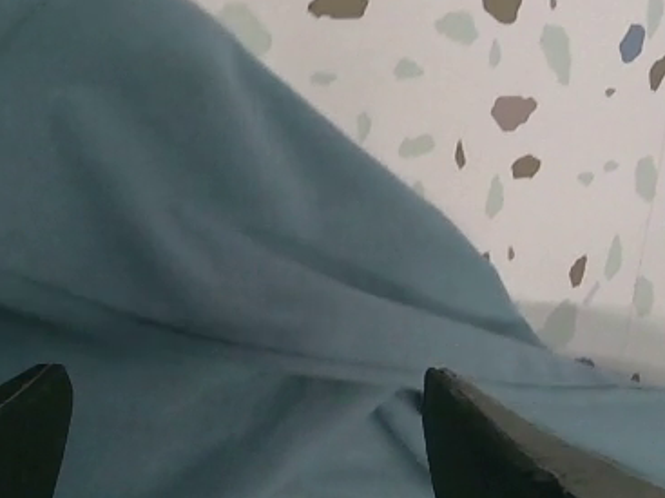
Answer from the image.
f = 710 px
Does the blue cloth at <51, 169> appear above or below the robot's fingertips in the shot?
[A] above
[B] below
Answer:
[A]
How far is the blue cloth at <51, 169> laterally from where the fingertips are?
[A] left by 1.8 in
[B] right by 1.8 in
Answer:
[A]
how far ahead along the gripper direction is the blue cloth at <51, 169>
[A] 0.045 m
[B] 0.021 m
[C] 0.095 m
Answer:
[A]
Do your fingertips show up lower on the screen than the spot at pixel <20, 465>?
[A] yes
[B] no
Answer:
[B]
